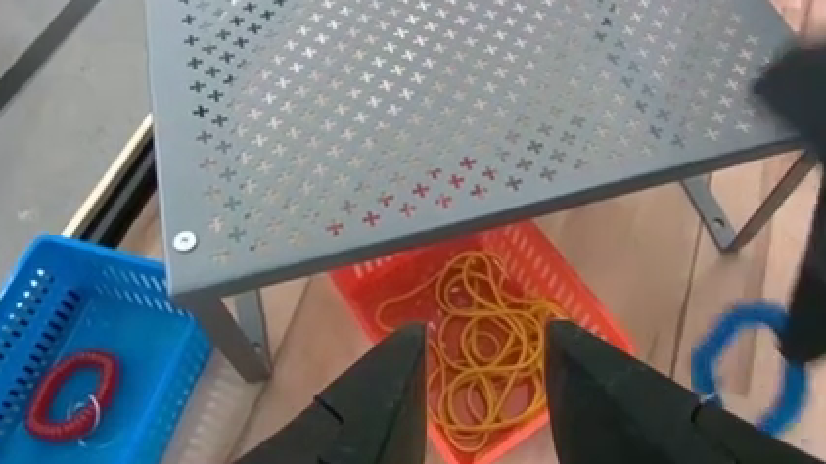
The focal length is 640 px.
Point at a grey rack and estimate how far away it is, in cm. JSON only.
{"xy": [445, 73], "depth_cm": 30.2}
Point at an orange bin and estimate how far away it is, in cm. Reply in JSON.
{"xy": [476, 357], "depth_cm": 36.4}
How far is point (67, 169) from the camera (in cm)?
146.3
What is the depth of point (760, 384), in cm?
36.1
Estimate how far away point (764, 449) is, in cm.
6.4
